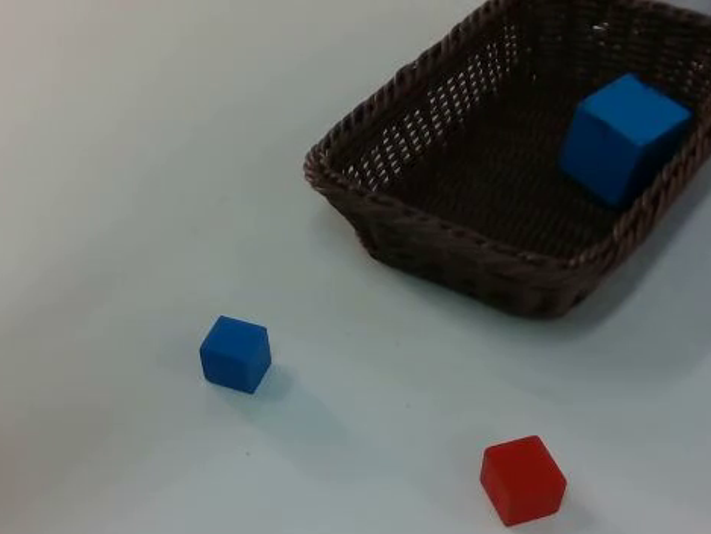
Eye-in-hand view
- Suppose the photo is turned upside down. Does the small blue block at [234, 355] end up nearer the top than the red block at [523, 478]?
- no
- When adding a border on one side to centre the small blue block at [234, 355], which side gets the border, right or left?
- left
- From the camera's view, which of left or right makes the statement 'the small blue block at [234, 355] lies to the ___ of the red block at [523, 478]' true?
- left
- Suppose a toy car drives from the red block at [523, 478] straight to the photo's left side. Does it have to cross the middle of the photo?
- yes
